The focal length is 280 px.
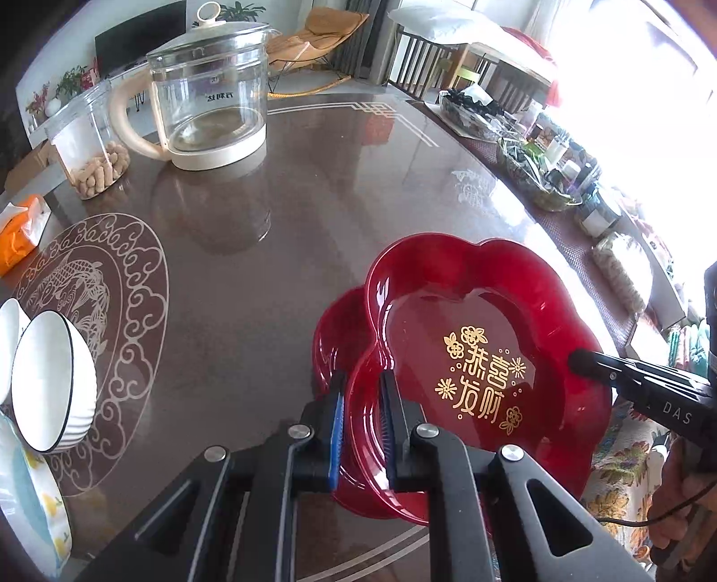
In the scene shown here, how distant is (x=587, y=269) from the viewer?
1.467ft

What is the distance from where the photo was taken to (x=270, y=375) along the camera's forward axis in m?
0.19

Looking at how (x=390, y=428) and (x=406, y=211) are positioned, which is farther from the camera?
(x=406, y=211)

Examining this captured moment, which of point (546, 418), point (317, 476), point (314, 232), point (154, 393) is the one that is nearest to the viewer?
point (317, 476)

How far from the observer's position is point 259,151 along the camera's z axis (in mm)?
303

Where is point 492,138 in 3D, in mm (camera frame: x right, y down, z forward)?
(349, -456, 579)

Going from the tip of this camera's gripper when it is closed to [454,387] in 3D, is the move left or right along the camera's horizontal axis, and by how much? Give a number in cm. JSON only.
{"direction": "right", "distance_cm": 5.2}

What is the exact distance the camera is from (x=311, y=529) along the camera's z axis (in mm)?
144

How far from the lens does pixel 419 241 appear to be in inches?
6.28

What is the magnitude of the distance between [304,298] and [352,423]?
13.6 centimetres

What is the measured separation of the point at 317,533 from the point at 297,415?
0.300 feet

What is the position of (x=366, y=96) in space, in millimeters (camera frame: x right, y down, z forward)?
(8, -439, 449)

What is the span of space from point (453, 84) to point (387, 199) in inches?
68.47

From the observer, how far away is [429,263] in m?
0.17

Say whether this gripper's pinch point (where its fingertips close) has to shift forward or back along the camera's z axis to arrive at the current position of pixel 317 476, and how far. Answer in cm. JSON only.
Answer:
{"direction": "back", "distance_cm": 6.8}

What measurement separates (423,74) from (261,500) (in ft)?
7.32

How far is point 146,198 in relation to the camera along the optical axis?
24.0 cm

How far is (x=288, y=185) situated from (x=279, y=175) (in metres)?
0.02

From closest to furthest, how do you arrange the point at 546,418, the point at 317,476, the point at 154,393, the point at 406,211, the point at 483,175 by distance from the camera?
the point at 317,476, the point at 546,418, the point at 154,393, the point at 406,211, the point at 483,175

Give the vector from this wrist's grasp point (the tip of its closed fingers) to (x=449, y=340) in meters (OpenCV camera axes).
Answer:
(0.052, -0.015, 0.029)

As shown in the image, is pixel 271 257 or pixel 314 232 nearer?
pixel 271 257

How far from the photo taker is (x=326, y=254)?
24.7 centimetres

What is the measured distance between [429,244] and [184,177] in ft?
1.01

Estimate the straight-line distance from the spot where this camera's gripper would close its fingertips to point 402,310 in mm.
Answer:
54

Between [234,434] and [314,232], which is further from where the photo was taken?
[314,232]

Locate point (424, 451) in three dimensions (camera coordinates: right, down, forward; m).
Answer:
(0.018, 0.041, 0.071)

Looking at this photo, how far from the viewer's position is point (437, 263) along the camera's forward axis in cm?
16.9
